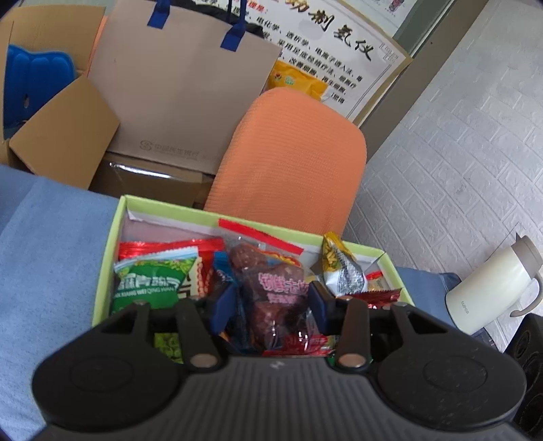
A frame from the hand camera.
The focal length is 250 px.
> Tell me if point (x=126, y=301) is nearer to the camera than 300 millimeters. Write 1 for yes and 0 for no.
1
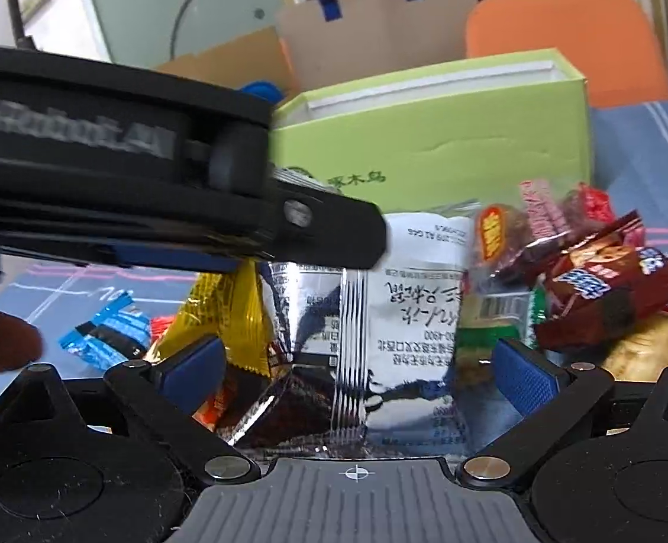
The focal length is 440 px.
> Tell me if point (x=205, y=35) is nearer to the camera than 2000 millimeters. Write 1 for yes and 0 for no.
1
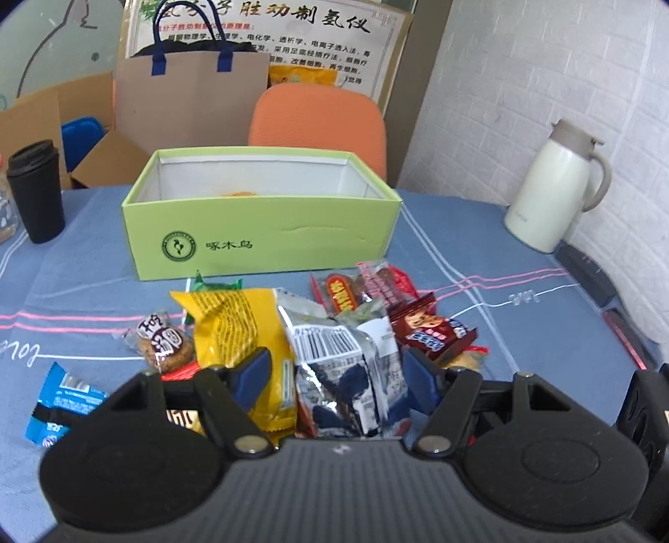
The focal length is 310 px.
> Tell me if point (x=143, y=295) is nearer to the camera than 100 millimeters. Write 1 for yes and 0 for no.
0
